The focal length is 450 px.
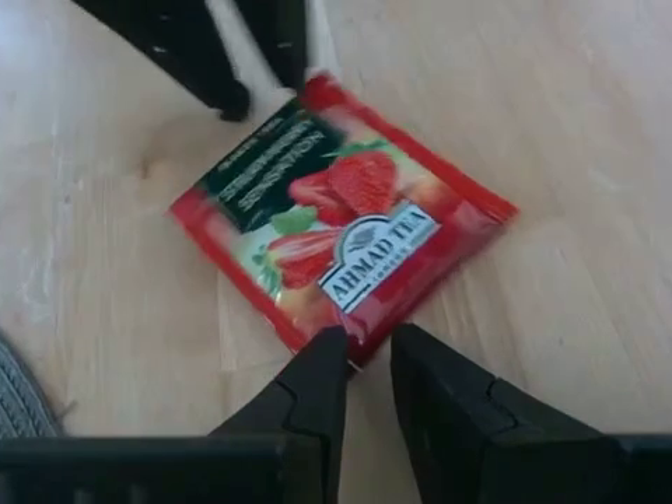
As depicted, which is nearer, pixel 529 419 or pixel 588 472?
pixel 588 472

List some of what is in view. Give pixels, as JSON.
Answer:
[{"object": "flat red strawberry tea sachet", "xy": [340, 230]}]

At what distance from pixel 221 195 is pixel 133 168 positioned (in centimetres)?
2.9

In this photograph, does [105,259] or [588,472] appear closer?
[588,472]

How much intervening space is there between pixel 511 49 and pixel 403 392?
2.99 inches

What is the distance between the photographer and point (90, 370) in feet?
0.300

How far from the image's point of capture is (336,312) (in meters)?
0.085

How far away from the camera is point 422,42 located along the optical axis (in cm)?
10.4

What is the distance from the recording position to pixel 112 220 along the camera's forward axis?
10.5 cm

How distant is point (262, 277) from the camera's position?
89 millimetres

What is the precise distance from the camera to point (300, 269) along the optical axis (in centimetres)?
8.9

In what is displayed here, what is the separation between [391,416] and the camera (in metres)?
0.080

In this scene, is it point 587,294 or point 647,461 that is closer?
point 647,461

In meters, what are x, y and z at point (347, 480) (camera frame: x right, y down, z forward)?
(0.002, 0.039, 0.076)

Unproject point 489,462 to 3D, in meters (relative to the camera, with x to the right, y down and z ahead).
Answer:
(0.020, 0.027, 0.059)

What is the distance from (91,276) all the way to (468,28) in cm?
10.2

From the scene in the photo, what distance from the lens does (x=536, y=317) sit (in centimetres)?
7.7
